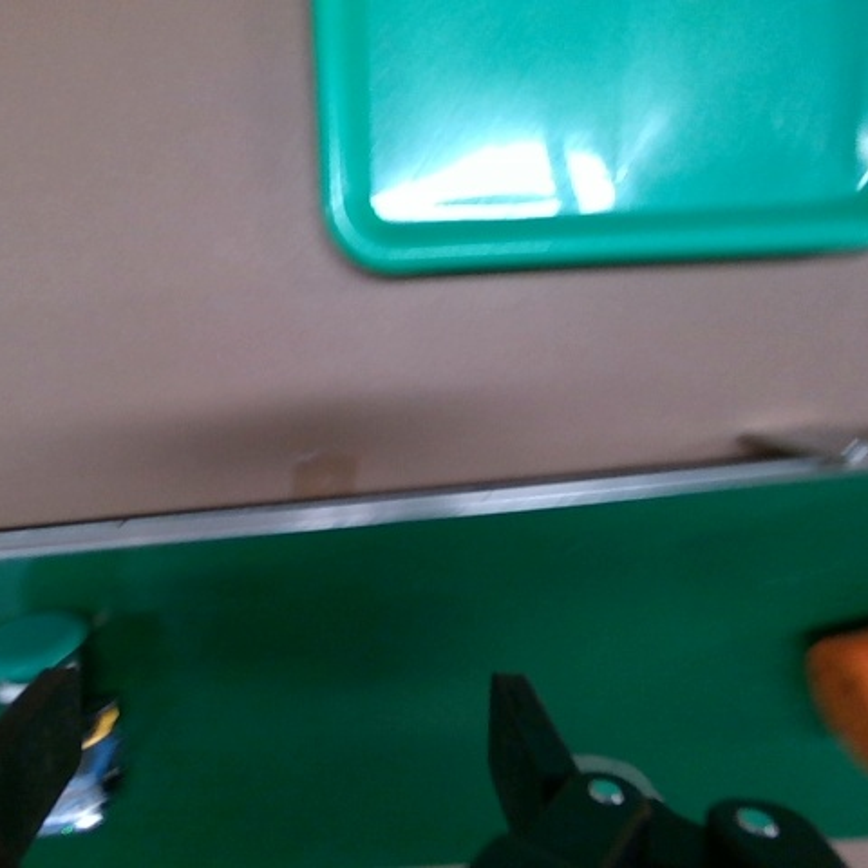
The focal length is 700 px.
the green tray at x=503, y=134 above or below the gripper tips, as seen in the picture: above
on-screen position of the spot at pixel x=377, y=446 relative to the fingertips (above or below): above
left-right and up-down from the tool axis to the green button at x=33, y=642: left: 10.3 cm, down: 3.0 cm
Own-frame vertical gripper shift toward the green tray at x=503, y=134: up
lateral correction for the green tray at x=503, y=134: right
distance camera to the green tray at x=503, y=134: 29.8 cm
